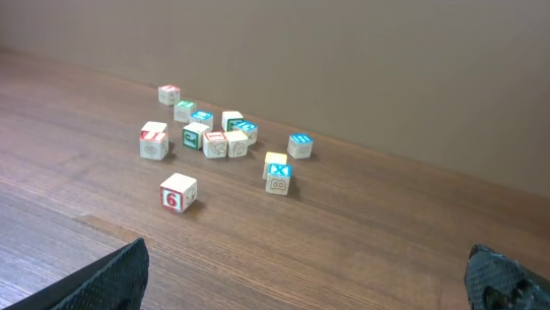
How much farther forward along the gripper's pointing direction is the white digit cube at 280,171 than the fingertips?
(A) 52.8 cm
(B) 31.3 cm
B
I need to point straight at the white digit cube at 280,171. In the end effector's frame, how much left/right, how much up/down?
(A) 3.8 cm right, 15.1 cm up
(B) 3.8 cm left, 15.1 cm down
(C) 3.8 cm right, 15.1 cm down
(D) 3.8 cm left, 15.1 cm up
B
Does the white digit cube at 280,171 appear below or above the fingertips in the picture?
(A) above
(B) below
A
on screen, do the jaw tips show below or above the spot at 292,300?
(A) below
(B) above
B
